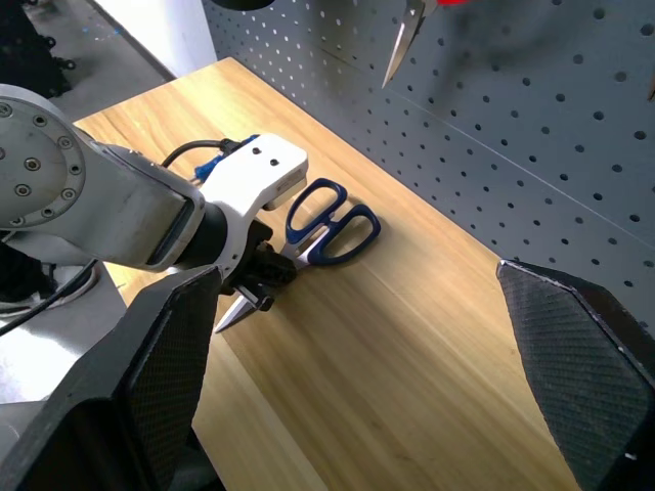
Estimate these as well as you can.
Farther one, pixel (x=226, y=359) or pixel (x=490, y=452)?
Pixel (x=226, y=359)
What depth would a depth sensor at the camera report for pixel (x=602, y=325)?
0.067 metres
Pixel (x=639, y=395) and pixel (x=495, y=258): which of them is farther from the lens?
Pixel (x=495, y=258)
